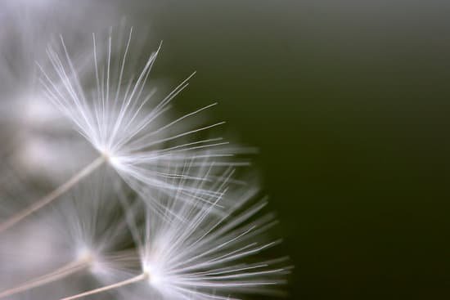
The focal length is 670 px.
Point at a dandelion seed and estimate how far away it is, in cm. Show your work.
Location: (128, 118)
Edges: (48, 54), (231, 163)
Apparent size = sqrt((231 - 48)**2 + (163 - 54)**2) = 213 px
Actual size ~ 1.0 cm
Depth = focal length * actual size / apparent size = 670 * 1.0 / 213 = 3.1 cm
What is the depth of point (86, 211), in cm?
3.5
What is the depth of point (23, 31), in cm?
3.4
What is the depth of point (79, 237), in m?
0.034
